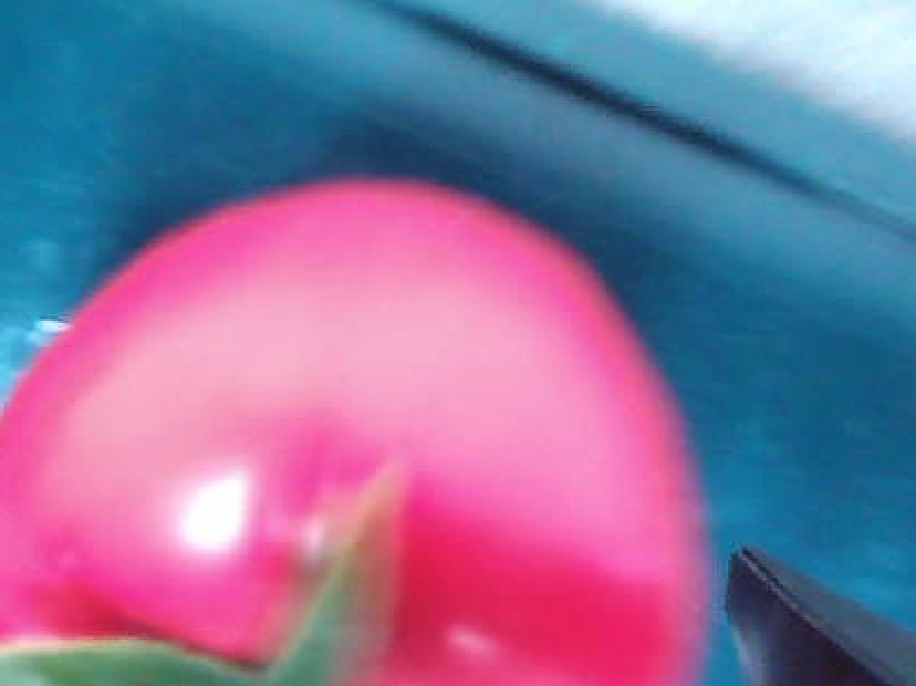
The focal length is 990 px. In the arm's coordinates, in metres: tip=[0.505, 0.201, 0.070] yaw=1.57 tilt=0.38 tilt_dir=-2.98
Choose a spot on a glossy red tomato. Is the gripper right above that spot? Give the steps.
Glossy red tomato: pixel (319, 335)
Spot straight below the gripper: (366, 584)
Gap right in the picture ≈ -0.003 m
Gap up in the picture ≈ 0.030 m
Picture right, in the arm's axes = (cos(yaw), sin(yaw)) = (cos(1.57), sin(1.57)) = (0.001, 1.000)
Picture up, in the arm's axes = (-sin(yaw), cos(yaw)) = (-1.000, 0.001)
Move = gap right × picture right + gap up × picture up = -0.003 × (0.001, 1.000) + 0.030 × (-1.000, 0.001) = (-0.030, -0.003) m
Target = tip + move = (0.505, 0.201) + (-0.030, -0.003) = (0.475, 0.198) m
Distance to move = √((-0.030)² + (-0.003)²) = 0.030 m
Lined up (within 0.02 m)? 0.030 ≥ 0.02, so no
